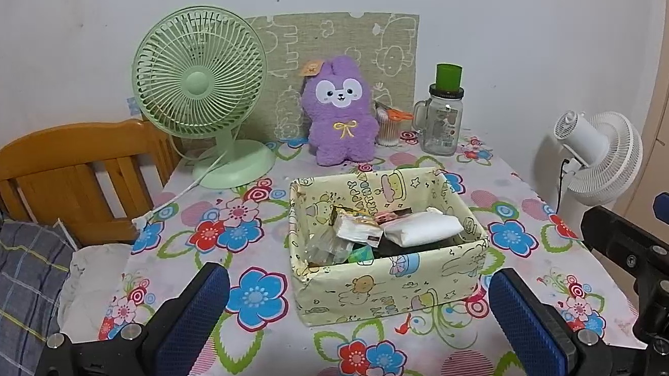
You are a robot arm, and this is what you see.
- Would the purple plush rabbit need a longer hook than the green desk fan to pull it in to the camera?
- Yes.
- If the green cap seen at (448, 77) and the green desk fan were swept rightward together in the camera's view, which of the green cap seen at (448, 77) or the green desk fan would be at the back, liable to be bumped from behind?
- The green desk fan.
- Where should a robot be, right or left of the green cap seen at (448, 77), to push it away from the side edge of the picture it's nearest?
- Right.
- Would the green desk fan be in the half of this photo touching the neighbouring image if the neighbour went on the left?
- Yes.
